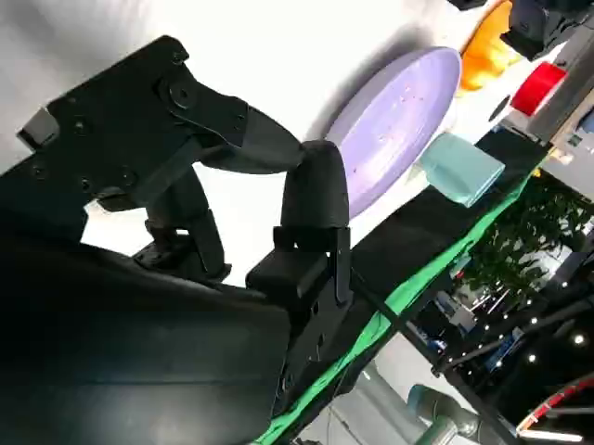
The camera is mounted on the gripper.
* **distant one of the plate at (399,116), the spot at pixel (108,235):** the plate at (399,116)
* **direct distance the plate at (399,116)–the spot at pixel (353,177):** 7.8 cm
* **distance from the spot at pixel (356,431) to the mug at (461,167):** 149.1 cm
* **depth to the mug at (461,167):** 50.7 cm
* **which nearer the spot at pixel (356,431) or the spot at pixel (107,223):** the spot at pixel (107,223)
* **depth order the spot at pixel (537,324) vs the spot at pixel (211,26) - farther:** the spot at pixel (537,324)
* **distance camera to the spot at pixel (497,242):** 394.7 cm
